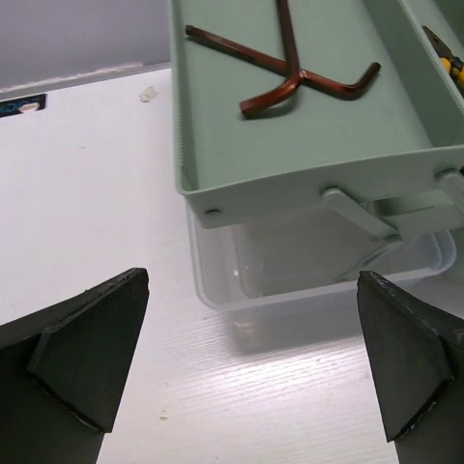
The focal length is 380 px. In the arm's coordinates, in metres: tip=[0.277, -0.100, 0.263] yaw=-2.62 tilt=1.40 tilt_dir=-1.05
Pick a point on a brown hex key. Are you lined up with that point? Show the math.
Brown hex key: at (250, 106)
Spot straight below the gripper: (264, 379)
Gap right in the image ≈ -0.006 m
Gap up in the image ≈ 0.150 m
Image right, in the arm's axes = (cos(yaw), sin(yaw)) = (cos(-2.62), sin(-2.62)) = (-0.867, -0.498)
Image up, in the arm's axes = (-sin(yaw), cos(yaw)) = (0.498, -0.867)
Move = gap right × image right + gap up × image up = -0.006 × (-0.867, -0.498) + 0.150 × (0.498, -0.867) = (0.080, -0.127) m
Goal = tip + move = (0.277, -0.100) + (0.080, -0.127) = (0.357, -0.227) m
Distance to move = √(0.080² + (-0.127)²) = 0.150 m
Lined up (within 0.02 m)? 0.150 ≥ 0.02, so no
